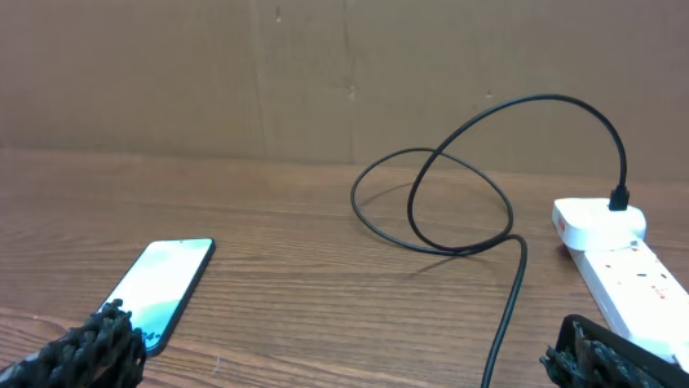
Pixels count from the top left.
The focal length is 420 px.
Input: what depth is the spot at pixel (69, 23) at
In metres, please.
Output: 0.703 m
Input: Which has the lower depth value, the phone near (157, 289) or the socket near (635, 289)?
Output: the socket
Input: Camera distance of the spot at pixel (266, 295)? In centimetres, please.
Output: 39.2 cm
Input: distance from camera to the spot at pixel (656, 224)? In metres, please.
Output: 0.449 m
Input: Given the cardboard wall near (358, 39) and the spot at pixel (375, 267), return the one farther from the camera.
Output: the cardboard wall near (358, 39)
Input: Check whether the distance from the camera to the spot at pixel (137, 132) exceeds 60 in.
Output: no
